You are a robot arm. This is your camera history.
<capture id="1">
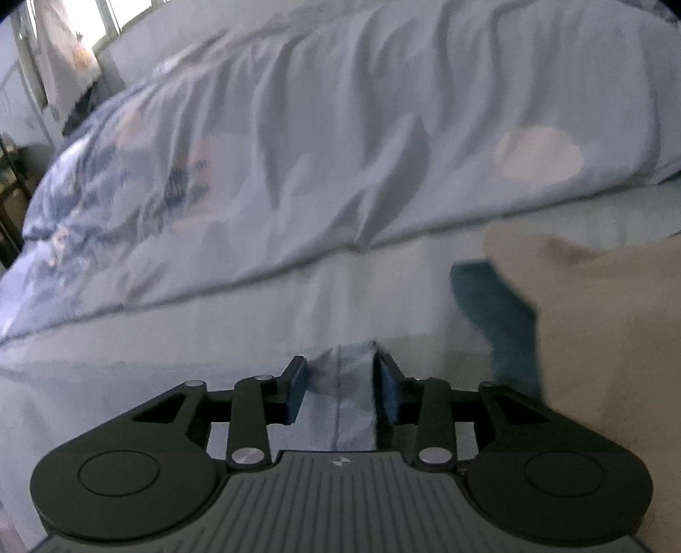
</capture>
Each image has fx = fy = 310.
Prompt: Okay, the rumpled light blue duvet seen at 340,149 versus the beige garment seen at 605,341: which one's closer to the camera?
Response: The beige garment

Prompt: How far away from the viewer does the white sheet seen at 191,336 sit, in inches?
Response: Approx. 9.2 in

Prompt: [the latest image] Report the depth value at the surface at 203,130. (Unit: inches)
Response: Approx. 15.8 in

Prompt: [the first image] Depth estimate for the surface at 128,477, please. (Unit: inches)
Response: Approx. 1.7 in

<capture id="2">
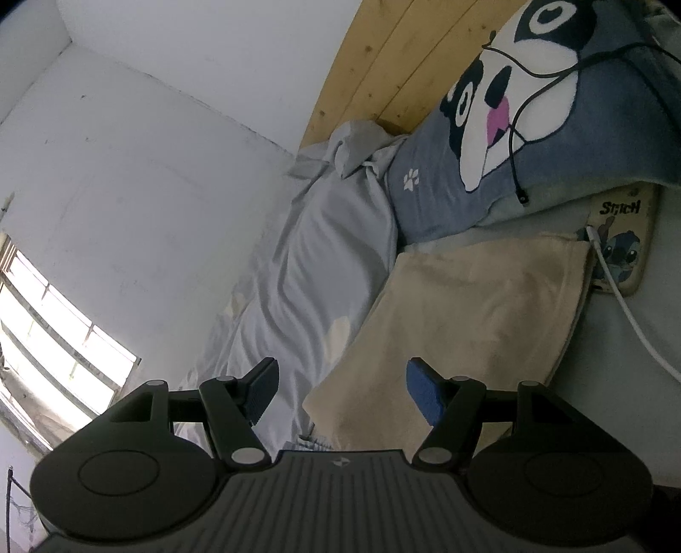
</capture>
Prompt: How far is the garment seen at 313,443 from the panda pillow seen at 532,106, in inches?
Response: Approx. 21.9 in

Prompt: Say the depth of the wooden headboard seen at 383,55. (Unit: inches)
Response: Approx. 23.1 in

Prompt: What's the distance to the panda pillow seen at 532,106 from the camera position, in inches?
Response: Approx. 8.9 in

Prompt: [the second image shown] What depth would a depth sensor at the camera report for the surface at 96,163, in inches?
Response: Approx. 43.1 in

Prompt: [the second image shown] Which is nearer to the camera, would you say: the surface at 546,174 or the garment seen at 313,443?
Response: The surface at 546,174

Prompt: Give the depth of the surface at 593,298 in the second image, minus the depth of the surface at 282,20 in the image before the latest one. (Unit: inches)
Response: -11.4 in

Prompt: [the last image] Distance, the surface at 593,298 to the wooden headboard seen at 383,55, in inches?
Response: Approx. 26.7 in

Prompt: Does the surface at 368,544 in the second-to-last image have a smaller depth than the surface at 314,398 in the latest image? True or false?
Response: True

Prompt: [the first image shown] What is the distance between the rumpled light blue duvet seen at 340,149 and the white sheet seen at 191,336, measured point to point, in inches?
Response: Approx. 9.8 in

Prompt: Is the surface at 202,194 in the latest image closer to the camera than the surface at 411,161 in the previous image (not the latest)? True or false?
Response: False

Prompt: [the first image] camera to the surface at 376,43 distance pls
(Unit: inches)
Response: Approx. 13.0 in

